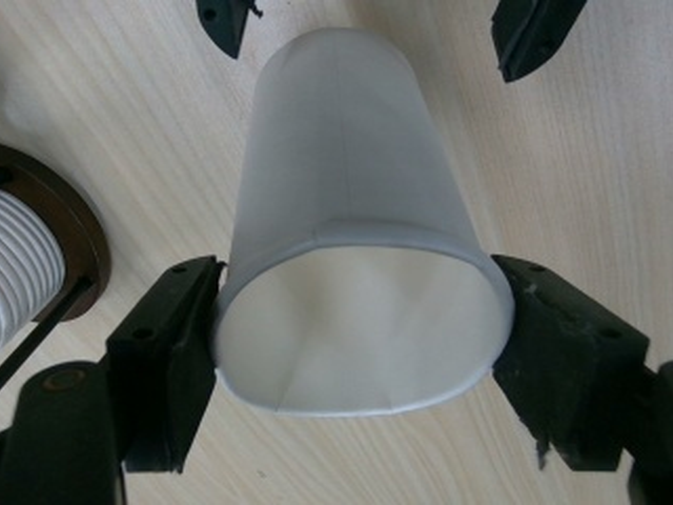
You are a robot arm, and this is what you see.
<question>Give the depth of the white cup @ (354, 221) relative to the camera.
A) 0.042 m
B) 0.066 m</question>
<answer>B</answer>
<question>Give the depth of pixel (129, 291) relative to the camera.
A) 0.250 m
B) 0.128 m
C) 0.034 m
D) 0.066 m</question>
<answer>A</answer>
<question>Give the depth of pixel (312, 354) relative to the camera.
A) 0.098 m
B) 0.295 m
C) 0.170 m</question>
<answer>A</answer>
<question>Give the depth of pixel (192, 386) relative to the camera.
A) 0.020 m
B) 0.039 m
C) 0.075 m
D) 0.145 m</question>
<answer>C</answer>
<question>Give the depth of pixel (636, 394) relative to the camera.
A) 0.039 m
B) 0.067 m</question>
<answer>B</answer>
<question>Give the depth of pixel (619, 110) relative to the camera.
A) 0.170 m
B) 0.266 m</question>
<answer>A</answer>
